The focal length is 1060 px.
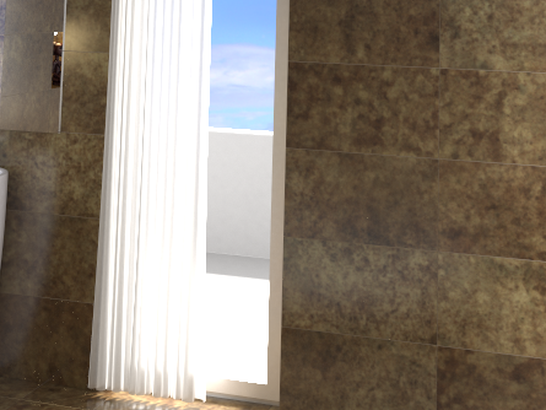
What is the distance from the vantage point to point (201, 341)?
480 cm

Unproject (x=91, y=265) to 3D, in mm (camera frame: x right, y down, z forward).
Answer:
(-788, 247, 4900)

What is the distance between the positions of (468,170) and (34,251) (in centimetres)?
196

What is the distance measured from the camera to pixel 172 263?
15.6ft

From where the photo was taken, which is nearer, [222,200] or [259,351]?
[259,351]

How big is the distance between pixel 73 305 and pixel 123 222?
46 cm

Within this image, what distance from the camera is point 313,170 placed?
4.53 m

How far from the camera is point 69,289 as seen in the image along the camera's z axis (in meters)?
4.95

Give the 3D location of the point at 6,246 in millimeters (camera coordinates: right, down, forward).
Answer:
(-1188, 170, 5010)

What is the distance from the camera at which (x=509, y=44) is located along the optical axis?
4202 millimetres

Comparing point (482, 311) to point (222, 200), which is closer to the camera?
point (482, 311)

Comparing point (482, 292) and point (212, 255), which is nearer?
point (482, 292)

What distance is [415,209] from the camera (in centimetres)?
443

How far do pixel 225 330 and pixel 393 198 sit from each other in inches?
69.3

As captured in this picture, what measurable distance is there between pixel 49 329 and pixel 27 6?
55.3 inches

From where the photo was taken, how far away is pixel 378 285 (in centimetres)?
453

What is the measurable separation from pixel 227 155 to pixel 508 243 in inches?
130

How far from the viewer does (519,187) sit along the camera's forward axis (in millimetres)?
4296

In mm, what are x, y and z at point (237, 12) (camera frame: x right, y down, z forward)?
(-653, -3376, 19274)

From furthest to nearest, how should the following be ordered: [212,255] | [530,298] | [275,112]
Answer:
[212,255]
[275,112]
[530,298]

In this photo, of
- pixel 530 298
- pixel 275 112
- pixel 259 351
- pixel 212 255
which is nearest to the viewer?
pixel 530 298

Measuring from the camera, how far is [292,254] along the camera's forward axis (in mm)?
4620

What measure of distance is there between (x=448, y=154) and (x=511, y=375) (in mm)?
847
